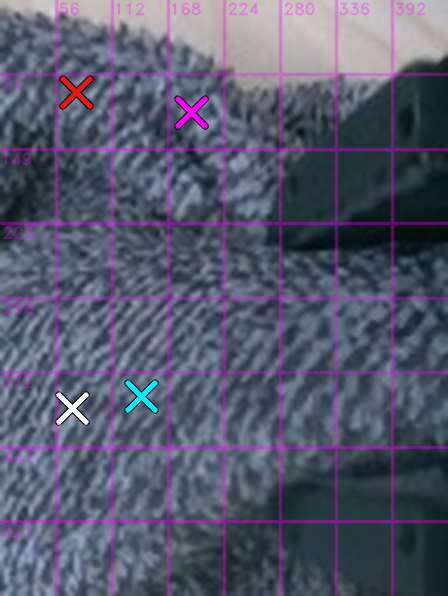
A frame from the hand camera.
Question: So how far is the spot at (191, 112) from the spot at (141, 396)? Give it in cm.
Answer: The 3D distance between the spot at (191, 112) and the spot at (141, 396) comes to 3.7 cm.

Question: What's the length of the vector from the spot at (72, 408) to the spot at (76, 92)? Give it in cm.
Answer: The segment joining the spot at (72, 408) and the spot at (76, 92) has a length of 3.8 cm.

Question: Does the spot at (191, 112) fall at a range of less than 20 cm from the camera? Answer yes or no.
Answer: Yes.

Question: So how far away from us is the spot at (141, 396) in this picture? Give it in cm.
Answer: Looking through the camera, the spot at (141, 396) is about 9.3 cm away.

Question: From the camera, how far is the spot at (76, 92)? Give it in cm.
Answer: The scene depth at the spot at (76, 92) is 11.1 cm.

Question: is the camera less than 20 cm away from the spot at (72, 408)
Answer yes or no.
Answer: Yes.

